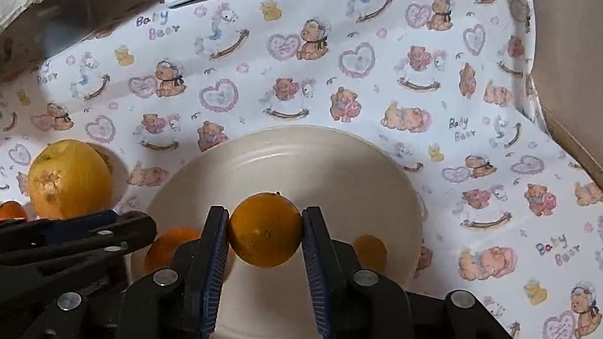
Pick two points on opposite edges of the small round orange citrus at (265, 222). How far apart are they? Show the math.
Actual size ~ 2.8 cm
Endpoints: (265, 192), (265, 267)
Size in pixels = 267 - 192 = 75 px
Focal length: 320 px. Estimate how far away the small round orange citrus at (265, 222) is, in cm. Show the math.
Depth = focal length * actual size / size in pixels = 320 * 2.8 / 75 = 11.9 cm
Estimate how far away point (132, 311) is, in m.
0.064
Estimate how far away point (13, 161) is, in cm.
31.9
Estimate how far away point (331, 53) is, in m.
0.282
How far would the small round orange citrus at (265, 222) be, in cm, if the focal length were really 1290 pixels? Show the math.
Depth = focal length * actual size / size in pixels = 1290 * 2.8 / 75 = 48.2 cm
